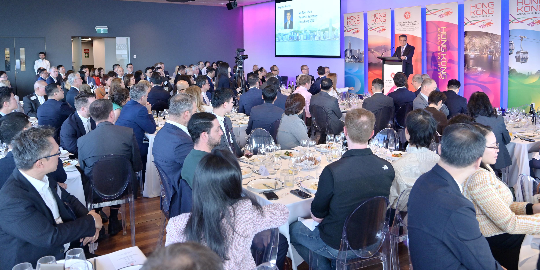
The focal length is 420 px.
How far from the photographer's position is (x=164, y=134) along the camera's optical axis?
388cm

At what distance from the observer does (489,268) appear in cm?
209

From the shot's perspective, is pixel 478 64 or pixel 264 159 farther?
pixel 478 64

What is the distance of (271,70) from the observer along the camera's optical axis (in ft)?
43.6

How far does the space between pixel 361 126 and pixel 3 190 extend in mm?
2236

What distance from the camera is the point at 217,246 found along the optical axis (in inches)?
76.5

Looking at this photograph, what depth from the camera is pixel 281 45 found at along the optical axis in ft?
53.4

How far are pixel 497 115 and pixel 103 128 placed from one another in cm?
447

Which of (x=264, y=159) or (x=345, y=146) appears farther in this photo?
(x=345, y=146)

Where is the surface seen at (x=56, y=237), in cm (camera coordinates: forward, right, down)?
(239, -121, 58)

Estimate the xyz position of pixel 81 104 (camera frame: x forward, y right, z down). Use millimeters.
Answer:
(5136, -2298, -377)

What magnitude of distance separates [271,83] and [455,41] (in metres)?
4.96

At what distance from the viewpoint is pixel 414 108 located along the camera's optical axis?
22.6 feet

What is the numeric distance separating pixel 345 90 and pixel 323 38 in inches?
150

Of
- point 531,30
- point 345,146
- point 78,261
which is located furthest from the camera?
point 531,30

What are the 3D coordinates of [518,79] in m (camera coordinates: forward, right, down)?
(8.70, 5.19, -1.16)

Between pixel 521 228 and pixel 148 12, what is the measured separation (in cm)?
1679

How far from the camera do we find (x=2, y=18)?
14.4 meters

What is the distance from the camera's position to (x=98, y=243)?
4309 millimetres

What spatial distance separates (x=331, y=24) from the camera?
44.8 ft

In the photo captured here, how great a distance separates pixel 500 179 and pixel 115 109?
4.92m

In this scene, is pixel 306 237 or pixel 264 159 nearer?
pixel 306 237

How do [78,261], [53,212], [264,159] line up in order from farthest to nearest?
[264,159] > [53,212] > [78,261]
